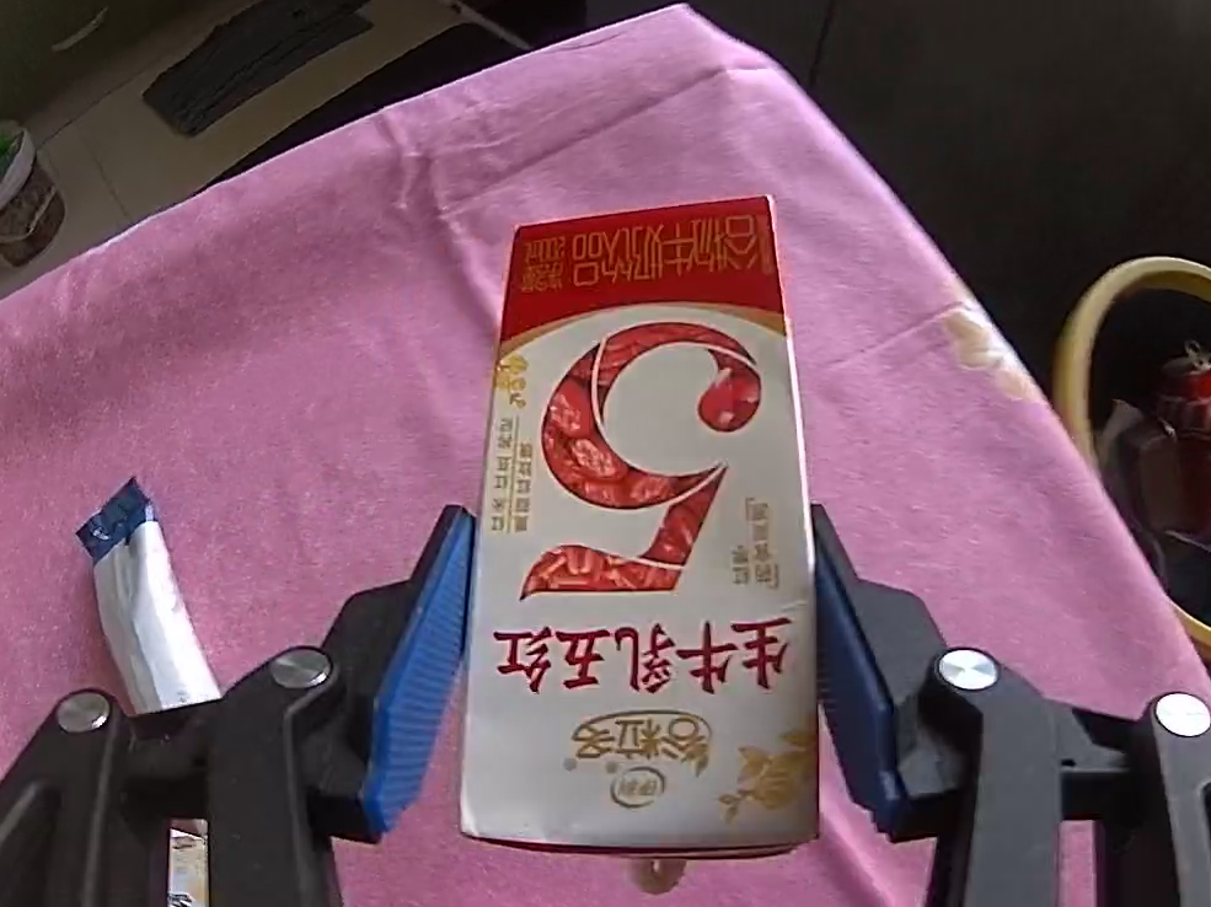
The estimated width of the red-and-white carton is 51 millimeters.
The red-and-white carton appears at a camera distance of 104 millimeters.
